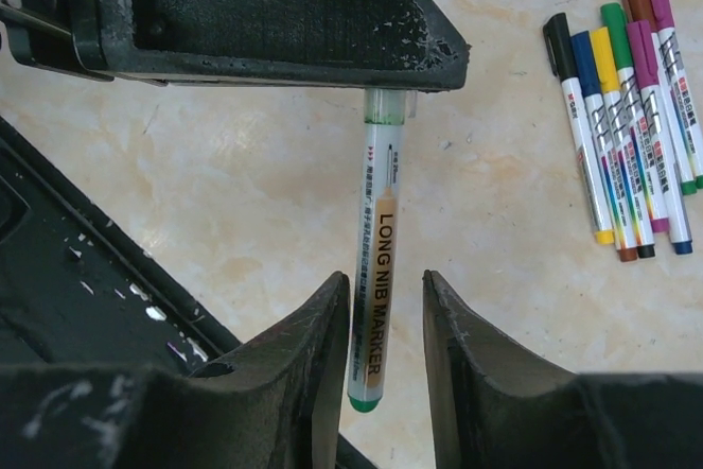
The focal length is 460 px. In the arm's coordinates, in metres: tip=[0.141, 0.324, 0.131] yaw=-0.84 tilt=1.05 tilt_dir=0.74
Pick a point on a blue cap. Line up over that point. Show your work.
Blue cap: pixel (581, 44)
Spot straight below the gripper: (386, 280)
Gap right in the image ≈ 0.112 m
Gap up in the image ≈ 0.144 m
Image right, in the arm's axes = (cos(yaw), sin(yaw)) = (cos(-0.84), sin(-0.84)) = (0.667, -0.745)
Image up, in the arm's axes = (-sin(yaw), cos(yaw)) = (0.745, 0.667)
Move = gap right × image right + gap up × image up = 0.112 × (0.667, -0.745) + 0.144 × (0.745, 0.667) = (0.182, 0.013) m
Target = tip + move = (0.141, 0.324) + (0.182, 0.013) = (0.323, 0.337) m
Length of the move = √(0.182² + 0.013²) = 0.182 m
Lined up before moving (within 0.02 m)? 0.182 ≥ 0.02, so no
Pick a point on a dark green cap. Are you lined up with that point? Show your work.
Dark green cap: pixel (612, 12)
Spot straight below the gripper: (386, 280)
Gap right in the image ≈ 0.133 m
Gap up in the image ≈ 0.166 m
Image right, in the arm's axes = (cos(yaw), sin(yaw)) = (cos(-0.84), sin(-0.84)) = (0.667, -0.745)
Image up, in the arm's axes = (-sin(yaw), cos(yaw)) = (0.745, 0.667)
Move = gap right × image right + gap up × image up = 0.133 × (0.667, -0.745) + 0.166 × (0.745, 0.667) = (0.212, 0.012) m
Target = tip + move = (0.141, 0.324) + (0.212, 0.012) = (0.353, 0.336) m
Length of the move = √(0.212² + 0.012²) = 0.212 m
Lined up (within 0.02 m)? 0.212 ≥ 0.02, so no
